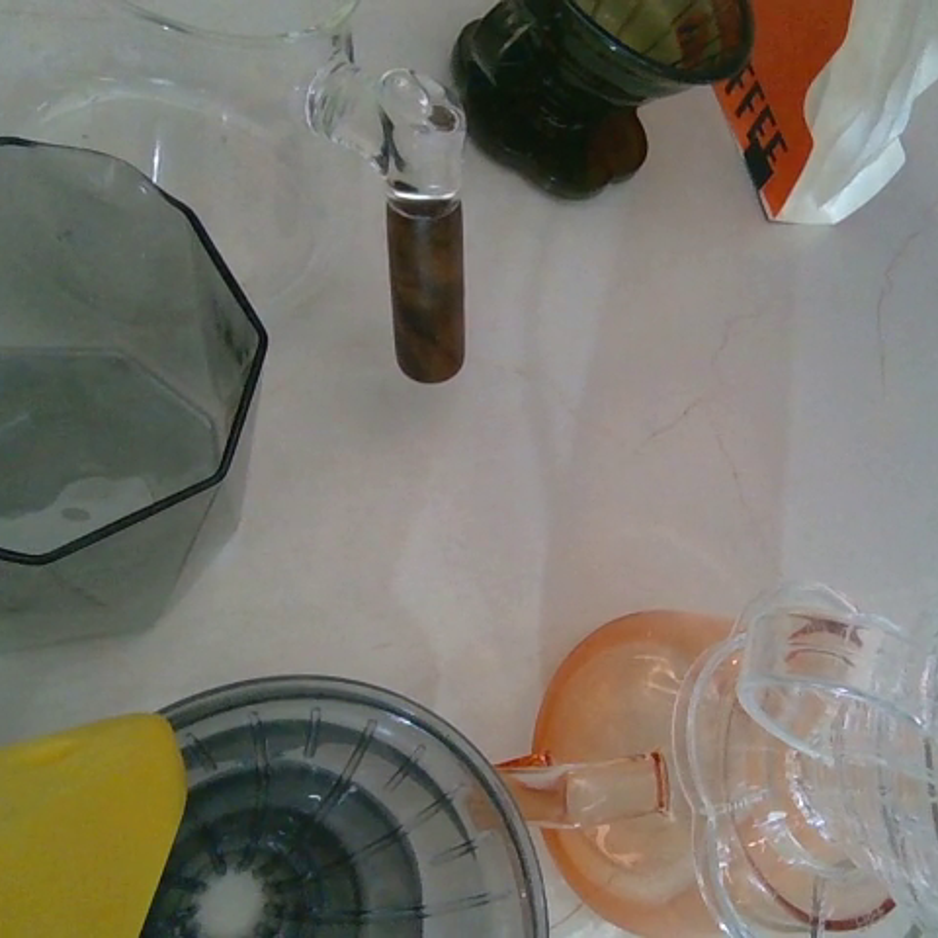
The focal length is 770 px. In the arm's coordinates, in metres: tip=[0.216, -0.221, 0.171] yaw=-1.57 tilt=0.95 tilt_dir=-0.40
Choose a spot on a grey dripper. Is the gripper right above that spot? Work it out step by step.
Grey dripper: pixel (346, 811)
Where the gripper would land: (364, 772)
Offset right in the image ≈ 0.002 m
Offset up in the image ≈ -0.008 m
Image right, in the arm's axes = (cos(yaw), sin(yaw)) = (cos(-1.57), sin(-1.57)) = (0.001, -1.000)
Image up, in the arm's axes = (-sin(yaw), cos(yaw)) = (1.000, 0.001)
Move = offset right × image right + offset up × image up = 0.002 × (0.001, -1.000) + (-0.008) × (1.000, 0.001) = (-0.008, -0.002) m
New position = tip + move = (0.216, -0.221) + (-0.008, -0.002) = (0.208, -0.223) m
Length of the move = √((-0.008)² + (-0.002)²) = 0.008 m
Lined up (within 0.02 m)? 0.008 < 0.02, so yes
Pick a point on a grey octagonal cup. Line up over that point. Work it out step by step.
Grey octagonal cup: pixel (63, 391)
Where the gripper would land: (364, 772)
Offset right in the image ≈ -0.082 m
Offset up in the image ≈ 0.105 m
Image right, in the arm's axes = (cos(yaw), sin(yaw)) = (cos(-1.57), sin(-1.57)) = (0.001, -1.000)
Image up, in the arm's axes = (-sin(yaw), cos(yaw)) = (1.000, 0.001)
Move = offset right × image right + offset up × image up = -0.082 × (0.001, -1.000) + 0.105 × (1.000, 0.001) = (0.105, 0.082) m
New position = tip + move = (0.216, -0.221) + (0.105, 0.082) = (0.321, -0.139) m
Length of the move = √(0.105² + 0.082²) = 0.133 m
Lined up before the move (within 0.02 m)? 0.133 ≥ 0.02, so no
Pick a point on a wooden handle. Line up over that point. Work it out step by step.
Wooden handle: pixel (426, 276)
Where the gripper would land: (364, 772)
Offset right in the image ≈ 0.004 m
Offset up in the image ≈ 0.128 m
Image right, in the arm's axes = (cos(yaw), sin(yaw)) = (cos(-1.57), sin(-1.57)) = (0.001, -1.000)
Image up, in the arm's axes = (-sin(yaw), cos(yaw)) = (1.000, 0.001)
Move = offset right × image right + offset up × image up = 0.004 × (0.001, -1.000) + 0.128 × (1.000, 0.001) = (0.128, -0.004) m
New position = tip + move = (0.216, -0.221) + (0.128, -0.004) = (0.344, -0.225) m
Length of the move = √(0.128² + (-0.004)²) = 0.128 m
Lined up before the move (within 0.02 m)? 0.128 ≥ 0.02, so no
